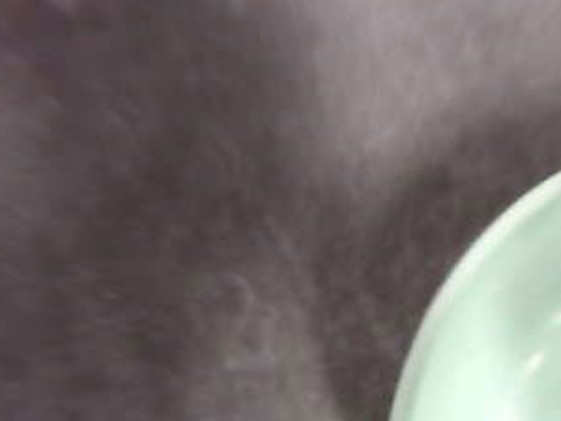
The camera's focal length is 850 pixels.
Checking: how far is the spot at 378,244 from my camera right now? Answer: 20.1 cm or so.
What depth would a depth sensor at the camera report for the spot at 434,45? Answer: Estimated at 21.4 cm.
Between the spot at 300,83 and the spot at 378,244, how far is it? Answer: roughly 4.3 cm
Please verify whether the lens is less than 30 cm from the spot at 300,83. True or false? Answer: true
